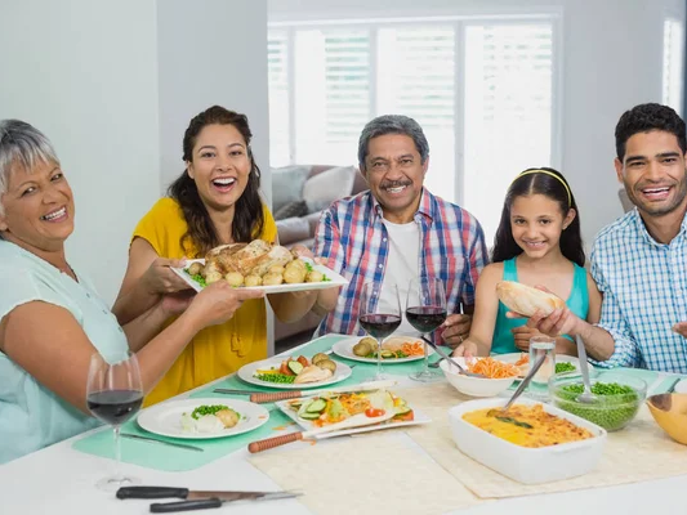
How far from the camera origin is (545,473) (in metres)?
1.48

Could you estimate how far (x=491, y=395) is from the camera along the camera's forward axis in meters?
1.96

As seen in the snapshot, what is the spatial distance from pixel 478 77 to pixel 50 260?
756 centimetres

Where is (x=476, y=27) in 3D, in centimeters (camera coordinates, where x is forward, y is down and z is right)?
(897, -234, 135)

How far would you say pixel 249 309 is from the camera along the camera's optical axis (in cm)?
257

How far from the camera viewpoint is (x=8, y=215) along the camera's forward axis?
75.4 inches

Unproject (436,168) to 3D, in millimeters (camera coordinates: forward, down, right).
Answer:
(9324, -948, 982)

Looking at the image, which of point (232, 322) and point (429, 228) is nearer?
point (232, 322)

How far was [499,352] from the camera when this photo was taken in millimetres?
2688

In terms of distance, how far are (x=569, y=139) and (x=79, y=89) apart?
6.44m

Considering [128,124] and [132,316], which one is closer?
[132,316]

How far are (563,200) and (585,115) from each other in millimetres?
6497

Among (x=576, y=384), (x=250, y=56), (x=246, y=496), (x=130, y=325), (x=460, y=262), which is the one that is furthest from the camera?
(x=250, y=56)

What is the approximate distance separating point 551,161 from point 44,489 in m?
8.07

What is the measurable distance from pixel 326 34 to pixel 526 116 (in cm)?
234

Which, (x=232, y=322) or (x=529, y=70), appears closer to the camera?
(x=232, y=322)

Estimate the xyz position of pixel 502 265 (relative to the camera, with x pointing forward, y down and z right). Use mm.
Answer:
(2660, 25, 479)

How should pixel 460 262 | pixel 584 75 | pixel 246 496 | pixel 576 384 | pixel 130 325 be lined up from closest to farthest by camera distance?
pixel 246 496 < pixel 576 384 < pixel 130 325 < pixel 460 262 < pixel 584 75

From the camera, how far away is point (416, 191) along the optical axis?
119 inches

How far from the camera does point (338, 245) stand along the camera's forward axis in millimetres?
3071

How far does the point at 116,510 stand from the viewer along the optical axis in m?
1.42

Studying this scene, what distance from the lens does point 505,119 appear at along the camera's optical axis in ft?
29.8

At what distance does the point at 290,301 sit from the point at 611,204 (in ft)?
22.5
